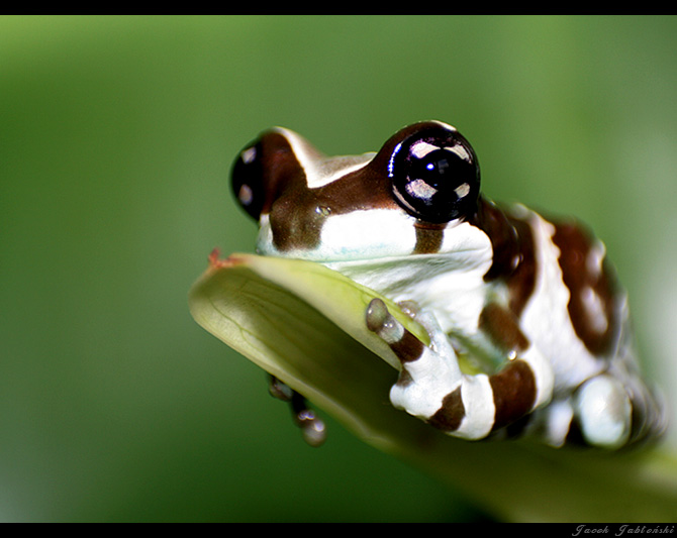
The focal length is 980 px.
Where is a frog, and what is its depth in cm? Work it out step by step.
Location: (462, 287)
Edge pixels: (259, 135), (659, 435)
Span in the image = √((659 − 259)² + (435 − 135)²) = 500 px
Physical span ≈ 2.8 cm
Distance = focal length × physical span ÷ span in the image = 980 × 2.8 ÷ 500 = 5.5 cm
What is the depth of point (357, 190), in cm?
5.1
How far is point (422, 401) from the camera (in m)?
0.050
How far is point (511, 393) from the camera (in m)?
0.053
